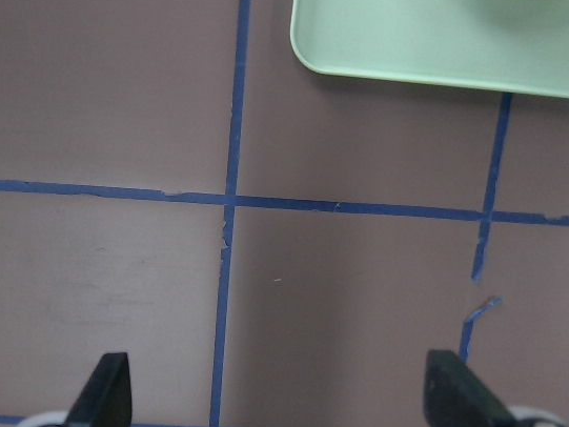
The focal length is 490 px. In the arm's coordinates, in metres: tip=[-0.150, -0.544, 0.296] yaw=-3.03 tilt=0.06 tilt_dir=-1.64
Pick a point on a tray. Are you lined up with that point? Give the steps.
Tray: pixel (481, 40)
Where the gripper would land: (257, 235)
Offset right in the picture: about 0.195 m
Offset up in the picture: about 0.168 m
Picture right, in the arm's axes = (cos(yaw), sin(yaw)) = (cos(-3.03), sin(-3.03)) = (-0.994, -0.111)
Picture up, in the arm's axes = (-sin(yaw), cos(yaw)) = (0.111, -0.994)
Move = offset right * picture right + offset up * picture up = 0.195 * (-0.994, -0.111) + 0.168 * (0.111, -0.994) = (-0.175, -0.189) m
Goal = tip + move = (-0.150, -0.544) + (-0.175, -0.189) = (-0.325, -0.733) m
Length of the move = sqrt((-0.175)^2 + (-0.189)^2) = 0.258 m
Lined up (within 0.02 m)? 0.258 >= 0.02, so no
